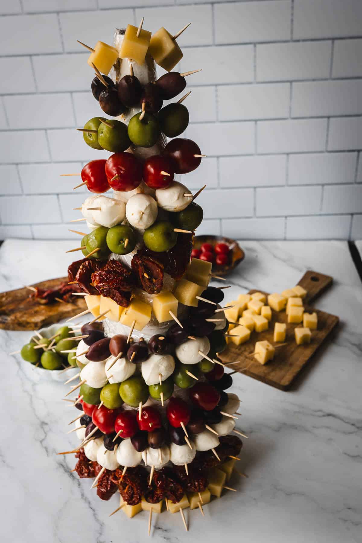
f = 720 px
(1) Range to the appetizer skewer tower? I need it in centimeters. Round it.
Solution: 51 cm.
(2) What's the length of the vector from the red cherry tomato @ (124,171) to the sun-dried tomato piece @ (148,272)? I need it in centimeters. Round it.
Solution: 7 cm.
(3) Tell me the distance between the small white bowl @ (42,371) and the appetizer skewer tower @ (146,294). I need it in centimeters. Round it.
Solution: 27 cm.
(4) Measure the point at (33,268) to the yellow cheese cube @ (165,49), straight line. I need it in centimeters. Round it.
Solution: 56 cm.
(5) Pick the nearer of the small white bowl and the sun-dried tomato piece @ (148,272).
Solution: The sun-dried tomato piece.
